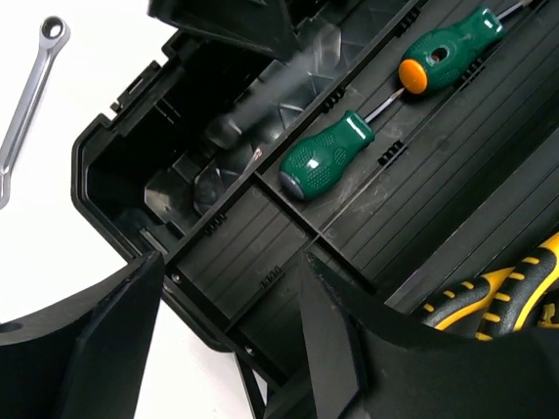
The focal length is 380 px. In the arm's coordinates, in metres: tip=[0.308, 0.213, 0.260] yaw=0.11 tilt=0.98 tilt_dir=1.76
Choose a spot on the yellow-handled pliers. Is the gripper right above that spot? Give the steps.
Yellow-handled pliers: pixel (504, 289)
Spot straight below the gripper: (255, 257)
Error right in the image ~ 0.111 m
Error up in the image ~ -0.011 m
Image right, in the arm's axes = (cos(yaw), sin(yaw)) = (cos(0.11), sin(0.11)) = (0.994, 0.110)
Image up, in the arm's axes = (-sin(yaw), cos(yaw)) = (-0.110, 0.994)
Move = error right * image right + error up * image up = 0.111 * (0.994, 0.110) + (-0.011) * (-0.110, 0.994) = (0.112, 0.001) m
Goal = tip + move = (0.308, 0.213) + (0.112, 0.001) = (0.420, 0.214) m
Distance to move = sqrt(0.112**2 + 0.001**2) = 0.112 m
Lined up (within 0.02 m)? 0.112 >= 0.02, so no
